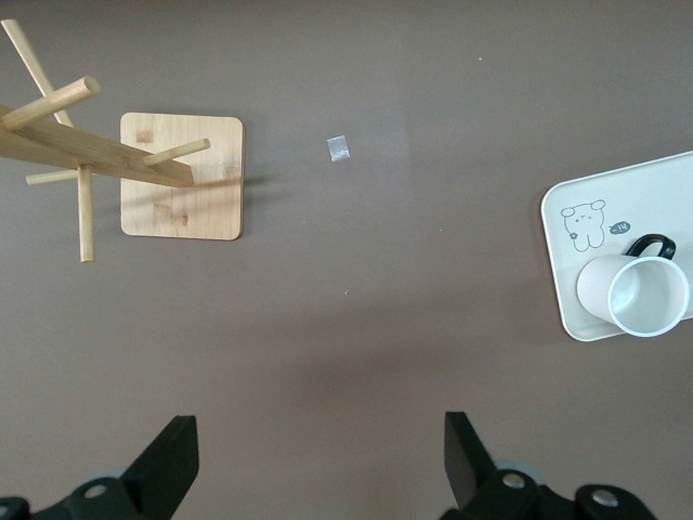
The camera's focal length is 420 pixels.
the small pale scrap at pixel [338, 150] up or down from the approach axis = up
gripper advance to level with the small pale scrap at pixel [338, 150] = 0.404 meters
